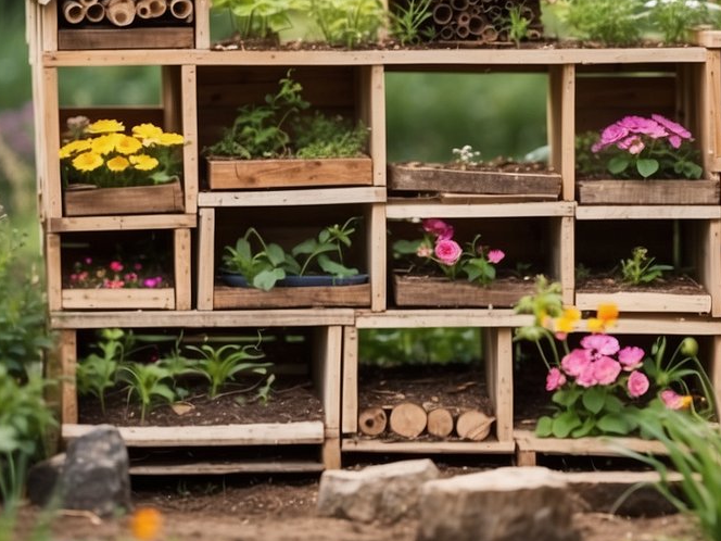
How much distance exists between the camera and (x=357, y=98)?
5.80 metres

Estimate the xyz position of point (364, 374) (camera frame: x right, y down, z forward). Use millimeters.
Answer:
(16, 398, 6017)

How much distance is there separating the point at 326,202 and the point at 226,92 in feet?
2.50

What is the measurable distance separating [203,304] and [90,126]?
773 millimetres

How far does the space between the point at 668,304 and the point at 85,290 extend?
1.98 meters

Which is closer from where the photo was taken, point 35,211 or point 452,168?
point 452,168

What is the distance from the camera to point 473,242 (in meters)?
5.41

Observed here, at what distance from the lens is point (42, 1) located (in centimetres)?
510

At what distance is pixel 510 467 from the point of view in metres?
4.90

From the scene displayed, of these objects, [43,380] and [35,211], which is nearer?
[43,380]

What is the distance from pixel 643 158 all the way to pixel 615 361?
729 mm

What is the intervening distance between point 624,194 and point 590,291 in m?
0.36

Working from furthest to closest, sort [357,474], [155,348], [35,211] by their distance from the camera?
[35,211]
[155,348]
[357,474]

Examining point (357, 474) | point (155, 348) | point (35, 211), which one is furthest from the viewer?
point (35, 211)

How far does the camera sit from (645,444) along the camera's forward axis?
5.21 meters

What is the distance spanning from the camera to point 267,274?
209 inches

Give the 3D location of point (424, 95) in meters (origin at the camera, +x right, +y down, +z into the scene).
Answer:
(0.45, -1.26, 11.11)

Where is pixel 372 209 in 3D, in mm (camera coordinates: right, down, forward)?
(43, -211, 5347)

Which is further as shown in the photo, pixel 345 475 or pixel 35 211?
pixel 35 211

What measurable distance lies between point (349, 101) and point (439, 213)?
0.82 m

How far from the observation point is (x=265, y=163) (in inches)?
209

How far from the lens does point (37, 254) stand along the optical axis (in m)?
6.99

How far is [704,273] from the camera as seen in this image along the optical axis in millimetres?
5468
